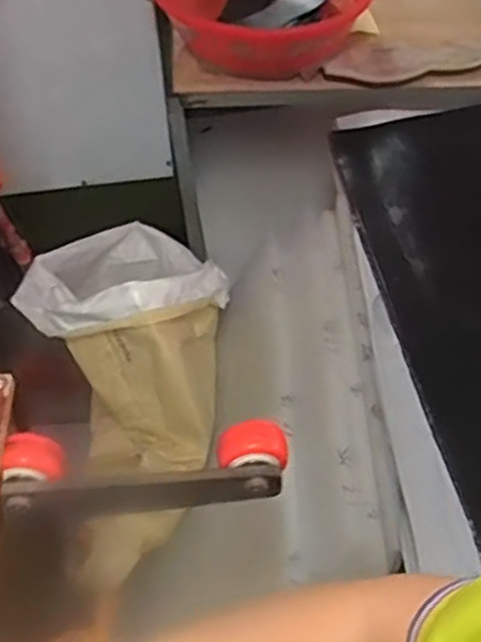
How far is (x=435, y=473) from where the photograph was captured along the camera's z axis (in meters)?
0.804

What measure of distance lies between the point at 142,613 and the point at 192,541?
5.90 inches

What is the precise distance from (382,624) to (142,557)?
0.962 metres

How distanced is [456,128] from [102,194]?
0.870 meters

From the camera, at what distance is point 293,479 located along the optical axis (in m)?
1.023

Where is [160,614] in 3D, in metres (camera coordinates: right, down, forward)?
(-0.132, 0.486, 1.228)

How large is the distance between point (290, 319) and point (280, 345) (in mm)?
45

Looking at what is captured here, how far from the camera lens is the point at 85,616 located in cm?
124.1

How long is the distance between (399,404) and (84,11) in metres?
1.071

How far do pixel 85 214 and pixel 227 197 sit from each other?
0.346 m

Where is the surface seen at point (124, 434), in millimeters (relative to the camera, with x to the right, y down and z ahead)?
(-203, 200, 1309)

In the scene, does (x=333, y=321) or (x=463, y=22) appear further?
(x=463, y=22)

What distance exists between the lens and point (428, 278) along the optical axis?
1022 millimetres

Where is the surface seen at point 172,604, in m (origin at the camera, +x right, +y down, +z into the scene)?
(-0.111, 0.469, 1.224)

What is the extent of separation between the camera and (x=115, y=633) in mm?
1238

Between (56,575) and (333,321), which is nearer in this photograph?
(333,321)

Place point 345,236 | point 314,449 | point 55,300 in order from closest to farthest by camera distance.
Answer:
point 314,449, point 345,236, point 55,300

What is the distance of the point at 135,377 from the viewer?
4.047ft

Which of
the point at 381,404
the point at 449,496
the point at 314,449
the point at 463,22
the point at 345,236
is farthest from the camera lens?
the point at 463,22

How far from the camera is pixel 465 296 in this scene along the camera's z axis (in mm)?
992

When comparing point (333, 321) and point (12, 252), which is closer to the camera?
point (333, 321)

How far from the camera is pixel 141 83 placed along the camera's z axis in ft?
5.228

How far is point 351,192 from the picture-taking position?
116.4 cm
